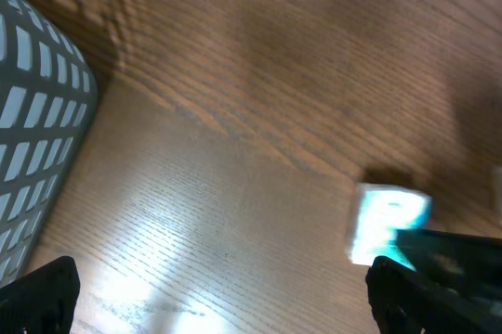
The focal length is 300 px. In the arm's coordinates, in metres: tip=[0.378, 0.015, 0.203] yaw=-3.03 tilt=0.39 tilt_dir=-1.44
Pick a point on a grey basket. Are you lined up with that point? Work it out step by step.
Grey basket: pixel (9, 93)
Where the gripper would land: (221, 186)
Error right in the picture: about -0.109 m
Error up in the picture: about 0.067 m
Picture right, in the arm's axes = (cos(yaw), sin(yaw)) = (cos(-3.03), sin(-3.03)) = (-0.994, -0.111)
Picture up, in the arm's axes = (-sin(yaw), cos(yaw)) = (0.111, -0.994)
Move = error right * picture right + error up * picture up = -0.109 * (-0.994, -0.111) + 0.067 * (0.111, -0.994) = (0.116, -0.054) m
Target = tip + move = (0.378, 0.015) + (0.116, -0.054) = (0.494, -0.039) m
Length of the move = sqrt(0.116^2 + (-0.054)^2) = 0.128 m
Lined up (within 0.02 m)? 0.128 >= 0.02, so no
